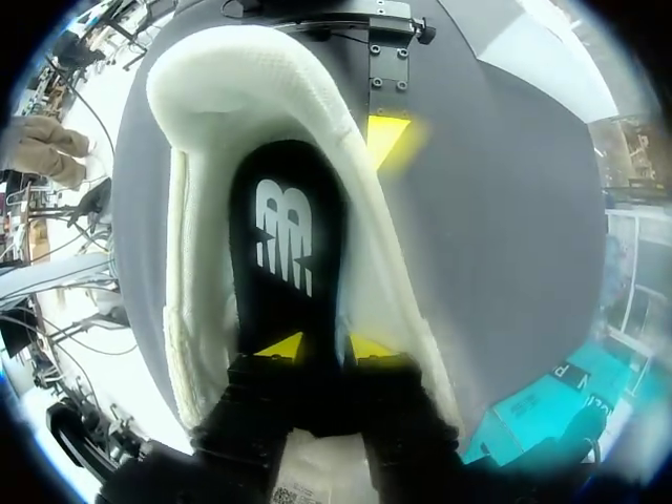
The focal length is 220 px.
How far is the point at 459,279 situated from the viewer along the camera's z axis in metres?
0.147

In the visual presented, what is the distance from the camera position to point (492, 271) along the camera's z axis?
0.146 metres

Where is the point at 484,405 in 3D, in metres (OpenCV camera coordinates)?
(0.185, 0.180, 0.167)

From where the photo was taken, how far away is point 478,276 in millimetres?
147

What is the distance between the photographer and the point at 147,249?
0.149m

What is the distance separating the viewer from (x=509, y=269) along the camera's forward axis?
0.477 feet

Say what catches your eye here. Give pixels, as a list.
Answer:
- shoe (210,74)
- black insole (286,231)

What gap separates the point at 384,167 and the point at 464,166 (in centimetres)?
6.6

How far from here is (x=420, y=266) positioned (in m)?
0.147

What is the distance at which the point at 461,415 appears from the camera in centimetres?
16.8

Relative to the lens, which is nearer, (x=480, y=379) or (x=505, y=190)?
(x=505, y=190)

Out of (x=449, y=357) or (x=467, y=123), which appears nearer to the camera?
(x=467, y=123)

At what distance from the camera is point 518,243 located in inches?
5.60

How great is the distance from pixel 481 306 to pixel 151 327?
1.004ft

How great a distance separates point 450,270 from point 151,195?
25.4 centimetres

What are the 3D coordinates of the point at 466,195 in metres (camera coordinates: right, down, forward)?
(0.103, -0.044, 0.139)

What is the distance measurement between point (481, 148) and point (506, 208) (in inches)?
2.12
